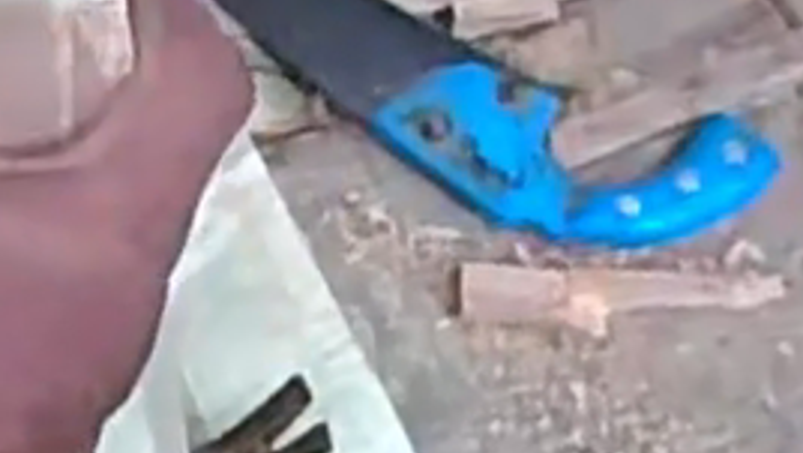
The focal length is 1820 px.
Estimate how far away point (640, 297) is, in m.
0.834
